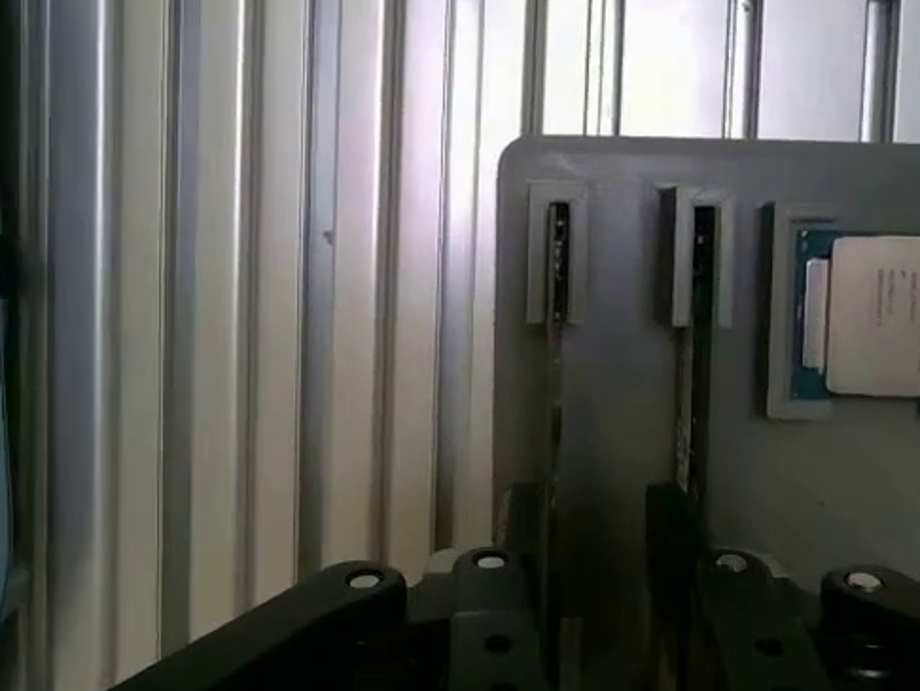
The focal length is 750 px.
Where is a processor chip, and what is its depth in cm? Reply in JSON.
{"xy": [890, 311], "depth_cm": 19.4}
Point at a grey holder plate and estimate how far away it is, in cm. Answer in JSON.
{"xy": [654, 194], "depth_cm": 20.6}
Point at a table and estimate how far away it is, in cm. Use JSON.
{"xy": [220, 290], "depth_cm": 21.5}
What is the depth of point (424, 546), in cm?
21.9
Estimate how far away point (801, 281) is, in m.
0.20
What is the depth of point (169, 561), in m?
0.22
